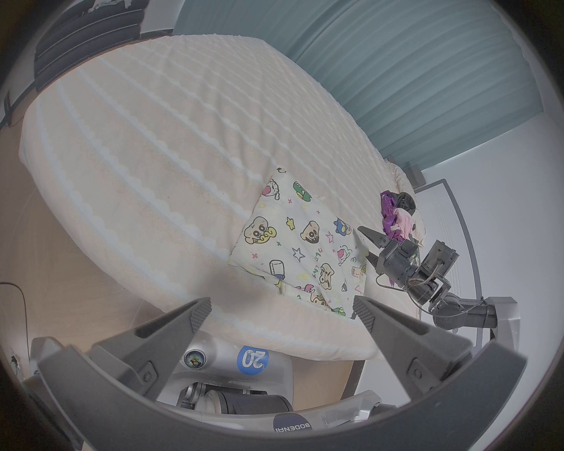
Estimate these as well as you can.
What is the distance between the camera and the spot at pixel (284, 91)? Answer in mm. -> 486
which is deeper the spot at pixel (347, 243) or the spot at pixel (340, 299) -> spot at pixel (347, 243)
I want to know how far the spot at pixel (248, 343) is from the camera. Answer in mm. -> 212
Which lies at the greater depth: the spot at pixel (341, 344) or the spot at pixel (380, 147)? -> spot at pixel (380, 147)
Length of the straight line joining the spot at pixel (380, 147) and the spot at pixel (390, 235)? Answer in mm. -> 1264
